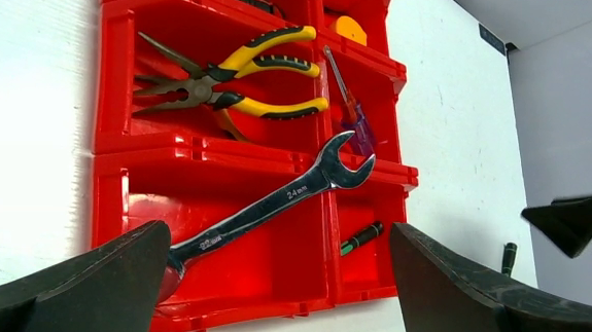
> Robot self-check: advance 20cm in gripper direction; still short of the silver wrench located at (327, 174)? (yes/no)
No
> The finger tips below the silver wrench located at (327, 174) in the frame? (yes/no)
Yes.
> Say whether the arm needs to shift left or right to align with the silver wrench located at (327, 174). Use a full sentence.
From the hand's current position, the silver wrench located at (327, 174) is to the right.
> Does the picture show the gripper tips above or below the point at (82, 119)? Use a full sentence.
The gripper tips appear below the point at (82, 119) in the picture.
